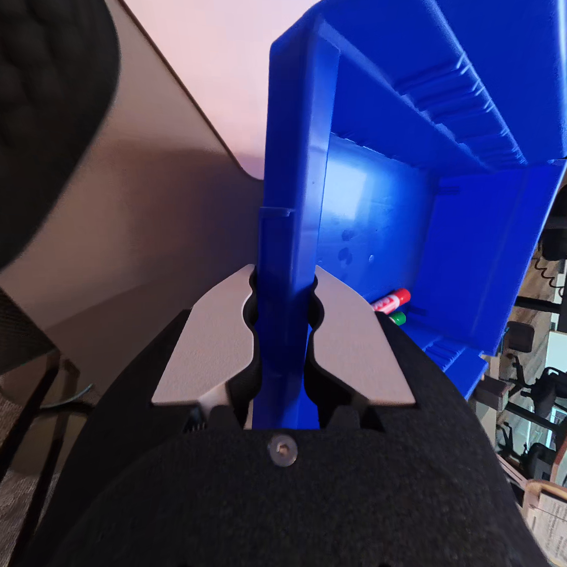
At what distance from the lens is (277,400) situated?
0.408 ft

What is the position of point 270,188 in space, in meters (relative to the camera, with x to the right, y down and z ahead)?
(-0.006, -0.042, 0.106)

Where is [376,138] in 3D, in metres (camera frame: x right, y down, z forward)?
(0.067, -0.105, 0.172)

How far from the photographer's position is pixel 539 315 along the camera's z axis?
3.580 meters

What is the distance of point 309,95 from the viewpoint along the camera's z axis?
0.084 m

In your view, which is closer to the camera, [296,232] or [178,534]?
[178,534]

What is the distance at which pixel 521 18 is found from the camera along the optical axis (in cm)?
8.3

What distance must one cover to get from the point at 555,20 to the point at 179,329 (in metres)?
0.173

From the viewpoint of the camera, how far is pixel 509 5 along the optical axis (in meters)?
0.078

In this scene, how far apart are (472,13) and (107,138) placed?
17.8 cm

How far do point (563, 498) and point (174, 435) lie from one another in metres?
0.849

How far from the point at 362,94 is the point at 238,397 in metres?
0.148

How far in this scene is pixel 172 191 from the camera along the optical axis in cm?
16.3

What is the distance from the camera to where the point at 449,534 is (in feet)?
0.129

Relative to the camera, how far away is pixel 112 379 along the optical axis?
0.544 ft

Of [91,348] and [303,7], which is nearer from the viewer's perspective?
[91,348]

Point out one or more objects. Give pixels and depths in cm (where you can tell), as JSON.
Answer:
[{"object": "table", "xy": [138, 245], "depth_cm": 15.9}, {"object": "red-capped marker", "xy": [394, 299], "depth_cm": 26.8}, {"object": "green-capped marker", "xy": [398, 318]}]

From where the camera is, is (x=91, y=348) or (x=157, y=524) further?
(x=91, y=348)
